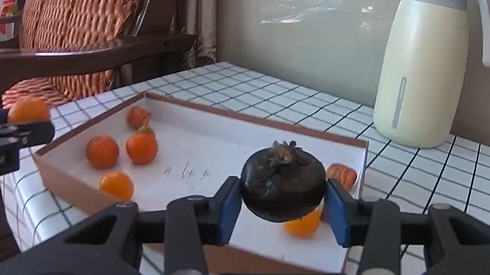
If you slide a sheet of paper up over the printed photo from its bottom edge, which of the orange @ <103, 151> or the cream thermos jug gets hidden first? the orange
Scanning the picture right to left like Arabic text, which would you reach first, the orange @ <103, 151> or the cream thermos jug? the cream thermos jug
If the orange @ <103, 151> is ranked as less distant from the camera than the dark wrinkled mangosteen, is that ranking wrong or correct? wrong
As a shutter curtain closes across the frame starting from the left, which is hidden last, the cream thermos jug or the orange @ <103, 151>? the cream thermos jug
If the camera fired its flash, would the dark wrinkled mangosteen catch more of that light than the cream thermos jug? yes
